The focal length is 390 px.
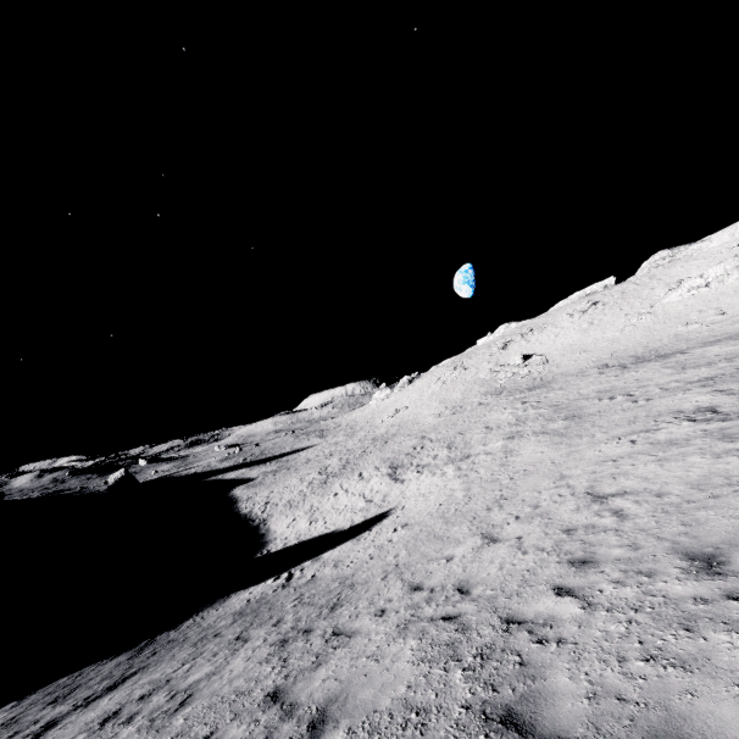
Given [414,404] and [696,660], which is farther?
[414,404]

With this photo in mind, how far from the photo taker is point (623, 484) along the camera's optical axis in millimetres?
10853

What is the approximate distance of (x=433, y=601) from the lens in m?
8.12

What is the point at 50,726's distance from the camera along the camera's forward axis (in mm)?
8613

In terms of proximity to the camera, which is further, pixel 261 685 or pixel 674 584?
pixel 261 685

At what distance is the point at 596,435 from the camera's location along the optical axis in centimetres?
1842

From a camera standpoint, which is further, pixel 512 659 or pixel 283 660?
pixel 283 660

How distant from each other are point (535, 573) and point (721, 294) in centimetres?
4775

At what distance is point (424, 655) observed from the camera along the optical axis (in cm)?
584

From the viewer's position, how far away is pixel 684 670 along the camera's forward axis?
380cm

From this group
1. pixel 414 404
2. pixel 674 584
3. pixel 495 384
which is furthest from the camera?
pixel 414 404

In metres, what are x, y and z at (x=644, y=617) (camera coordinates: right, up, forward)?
(3.42, -3.09, 4.85)

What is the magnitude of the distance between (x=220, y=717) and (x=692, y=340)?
41475 mm

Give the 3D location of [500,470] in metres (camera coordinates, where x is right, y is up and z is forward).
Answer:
(6.86, -5.30, 20.43)

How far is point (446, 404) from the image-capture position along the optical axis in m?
54.2

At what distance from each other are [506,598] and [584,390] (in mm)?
27220

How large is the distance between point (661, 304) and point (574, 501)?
4676 cm

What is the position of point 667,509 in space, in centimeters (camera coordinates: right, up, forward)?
(622, -293, 816)

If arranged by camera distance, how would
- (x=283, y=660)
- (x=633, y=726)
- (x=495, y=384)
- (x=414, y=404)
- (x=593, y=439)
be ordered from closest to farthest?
(x=633, y=726) → (x=283, y=660) → (x=593, y=439) → (x=495, y=384) → (x=414, y=404)

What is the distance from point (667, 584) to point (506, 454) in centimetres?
1793

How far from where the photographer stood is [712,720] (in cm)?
318

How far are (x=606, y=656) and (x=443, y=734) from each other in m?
2.02

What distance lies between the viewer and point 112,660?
1304 centimetres
